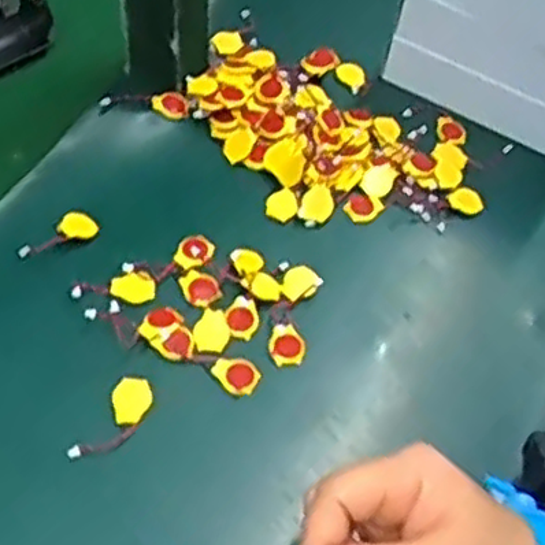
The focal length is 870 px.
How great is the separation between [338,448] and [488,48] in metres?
0.290

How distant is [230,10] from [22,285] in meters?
0.283

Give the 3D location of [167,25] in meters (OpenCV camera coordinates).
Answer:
(-0.067, -0.158, 0.558)

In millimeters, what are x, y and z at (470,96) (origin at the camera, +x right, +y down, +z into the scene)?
(141, -126, 614)

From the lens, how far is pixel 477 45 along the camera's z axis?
1.902 ft

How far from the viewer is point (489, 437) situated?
470mm

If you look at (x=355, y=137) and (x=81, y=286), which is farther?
(x=355, y=137)

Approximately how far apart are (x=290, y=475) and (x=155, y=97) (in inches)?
10.86

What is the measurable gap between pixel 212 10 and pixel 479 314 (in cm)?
31.5

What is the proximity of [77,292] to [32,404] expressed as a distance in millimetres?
68

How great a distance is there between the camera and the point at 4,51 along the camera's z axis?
62.4 cm

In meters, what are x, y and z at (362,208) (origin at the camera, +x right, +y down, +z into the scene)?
(0.058, -0.041, 0.564)

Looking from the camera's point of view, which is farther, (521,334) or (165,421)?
(521,334)

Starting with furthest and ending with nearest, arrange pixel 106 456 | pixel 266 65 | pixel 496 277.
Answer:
pixel 266 65 > pixel 496 277 > pixel 106 456

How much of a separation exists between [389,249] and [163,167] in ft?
0.512

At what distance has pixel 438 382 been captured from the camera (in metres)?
0.494

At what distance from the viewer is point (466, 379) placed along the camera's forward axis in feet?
1.629

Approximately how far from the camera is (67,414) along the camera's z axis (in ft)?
1.510

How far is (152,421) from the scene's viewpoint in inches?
18.24

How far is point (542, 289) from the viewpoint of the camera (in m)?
0.534

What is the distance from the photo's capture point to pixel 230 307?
0.502 metres

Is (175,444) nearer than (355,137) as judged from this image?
Yes

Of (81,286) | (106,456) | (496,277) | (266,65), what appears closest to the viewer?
(106,456)
